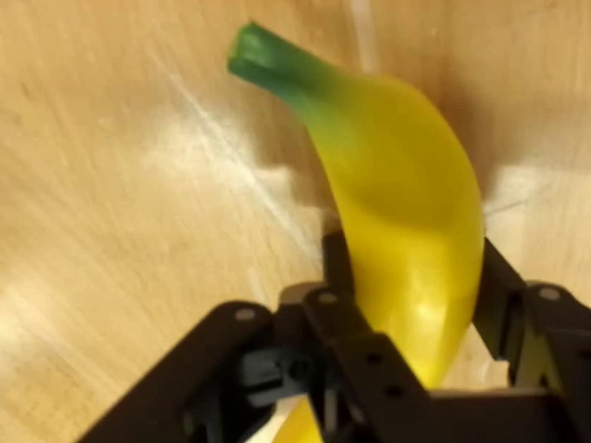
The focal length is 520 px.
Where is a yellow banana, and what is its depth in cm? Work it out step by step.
Position in the image: (402, 179)
Opposite edges: (337, 207), (458, 141)
Size in the image = sqrt((458 - 337)**2 + (207 - 141)**2) = 138 px
Real size ~ 3.3 cm
Depth = focal length * real size / size in the image = 520 * 3.3 / 138 = 12.4 cm
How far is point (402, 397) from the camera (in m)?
0.08
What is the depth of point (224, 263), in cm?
16.5
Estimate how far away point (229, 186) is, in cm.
14.5
